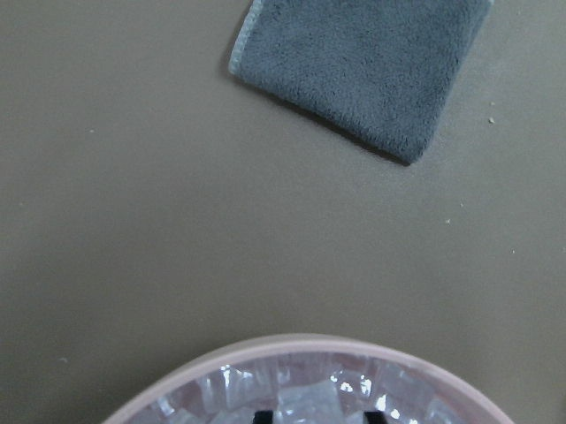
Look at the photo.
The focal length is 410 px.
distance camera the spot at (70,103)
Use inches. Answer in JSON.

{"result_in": 8.7}

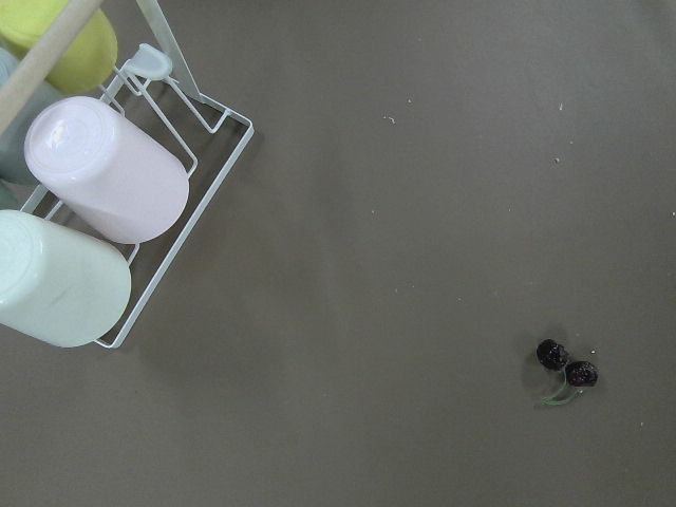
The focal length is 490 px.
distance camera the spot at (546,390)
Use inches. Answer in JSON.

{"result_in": 16.4}

